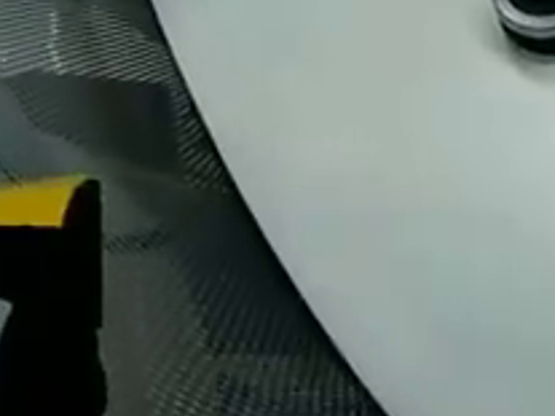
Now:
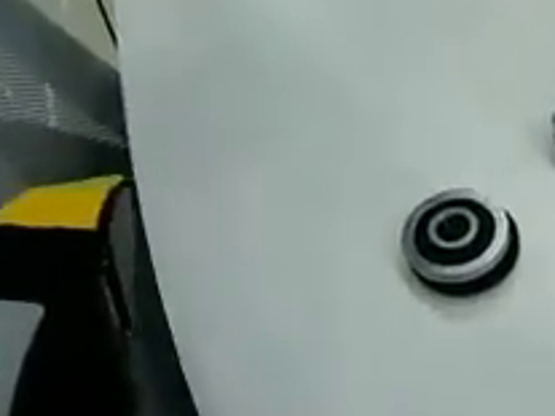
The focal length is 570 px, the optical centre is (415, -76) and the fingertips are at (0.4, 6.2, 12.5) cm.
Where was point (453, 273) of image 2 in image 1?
out of view
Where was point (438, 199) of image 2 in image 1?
out of view
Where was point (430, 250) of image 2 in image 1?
[526, 2]
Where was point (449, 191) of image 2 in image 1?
out of view
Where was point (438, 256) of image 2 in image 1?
[536, 7]
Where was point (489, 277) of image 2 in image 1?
out of view
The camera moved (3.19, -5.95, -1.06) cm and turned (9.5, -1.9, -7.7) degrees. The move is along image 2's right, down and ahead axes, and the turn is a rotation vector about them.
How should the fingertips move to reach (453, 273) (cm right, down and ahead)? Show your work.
Same point in image 1: out of view, so can't triangulate
Depth by eye ≈ 17.6 cm
Right of the camera ≈ 1.4 cm
Down from the camera ≈ 12.5 cm
From the fingertips = (right, down, depth) − fingertips = (1.4, 12.5, 17.6) − (0.4, 6.2, 12.5) = (1.0, 6.3, 5.1) cm
Would the fingertips close on that exact spot? no
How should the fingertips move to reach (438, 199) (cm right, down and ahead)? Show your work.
Same point in image 1: out of view, so can't triangulate
Depth by eye ≈ 20.7 cm
Right of the camera ≈ 0.9 cm
Down from the camera ≈ 10.9 cm
From the fingertips = (right, down, depth) − fingertips = (0.9, 10.9, 20.7) − (0.4, 6.2, 12.5) = (0.5, 4.7, 8.2) cm
Would the fingertips close on that exact spot? no
